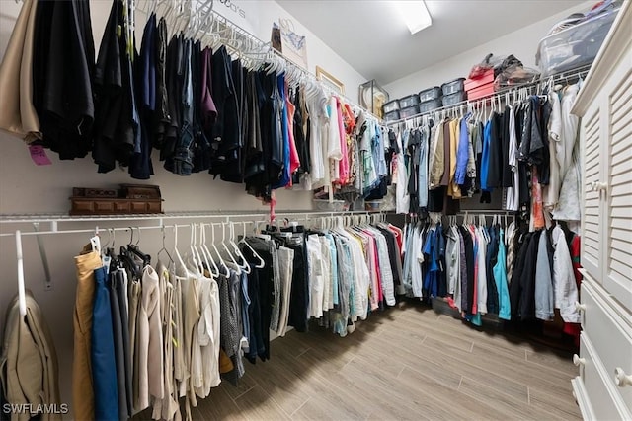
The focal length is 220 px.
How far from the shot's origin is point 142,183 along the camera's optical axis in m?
1.27

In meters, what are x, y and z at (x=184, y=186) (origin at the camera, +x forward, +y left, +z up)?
(1.43, 0.84, 0.15)

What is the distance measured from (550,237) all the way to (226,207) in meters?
2.45

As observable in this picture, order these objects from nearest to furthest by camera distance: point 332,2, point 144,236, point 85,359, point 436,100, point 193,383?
point 85,359 → point 193,383 → point 144,236 → point 332,2 → point 436,100

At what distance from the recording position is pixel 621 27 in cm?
70

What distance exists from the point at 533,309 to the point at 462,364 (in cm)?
75

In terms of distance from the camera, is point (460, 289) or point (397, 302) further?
point (397, 302)

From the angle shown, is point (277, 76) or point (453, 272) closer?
point (277, 76)

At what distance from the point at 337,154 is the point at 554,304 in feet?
6.35

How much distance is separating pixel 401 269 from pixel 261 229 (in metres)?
1.49

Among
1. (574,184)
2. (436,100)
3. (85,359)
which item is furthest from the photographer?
(436,100)

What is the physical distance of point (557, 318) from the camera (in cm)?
173

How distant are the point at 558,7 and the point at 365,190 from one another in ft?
8.19

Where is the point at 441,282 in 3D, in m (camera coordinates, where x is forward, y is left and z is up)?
(2.25, -1.27, -0.72)

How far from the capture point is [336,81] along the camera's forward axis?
262 cm

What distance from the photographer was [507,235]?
1.96 m

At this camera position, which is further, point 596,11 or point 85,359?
point 596,11

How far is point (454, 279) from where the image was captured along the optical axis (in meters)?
2.13

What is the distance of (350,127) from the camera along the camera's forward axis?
1.96 meters

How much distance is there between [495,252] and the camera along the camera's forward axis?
1.97m

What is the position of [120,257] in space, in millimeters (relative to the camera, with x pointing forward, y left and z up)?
(1027, 895, -218)

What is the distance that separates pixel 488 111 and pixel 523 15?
92 centimetres

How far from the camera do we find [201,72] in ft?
3.53
